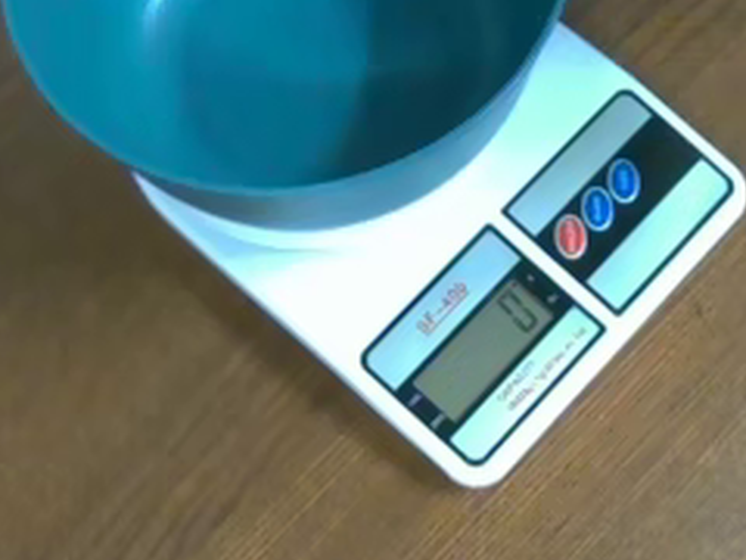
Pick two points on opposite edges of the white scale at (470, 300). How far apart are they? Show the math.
Physical size ≈ 15.1 cm
Edges: (307, 344), (581, 42)
Apparent size = √((581 - 307)² + (344 - 42)²) = 408 px
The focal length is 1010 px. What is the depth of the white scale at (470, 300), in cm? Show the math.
Distance = focal length × physical size / apparent size = 1010 × 15.1 / 408 = 37.4 cm
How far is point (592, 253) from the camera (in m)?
0.356
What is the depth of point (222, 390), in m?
0.365
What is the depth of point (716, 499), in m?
0.352
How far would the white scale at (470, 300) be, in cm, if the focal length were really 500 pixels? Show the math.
Distance = focal length × physical size / apparent size = 500 × 15.1 / 408 = 18.5 cm
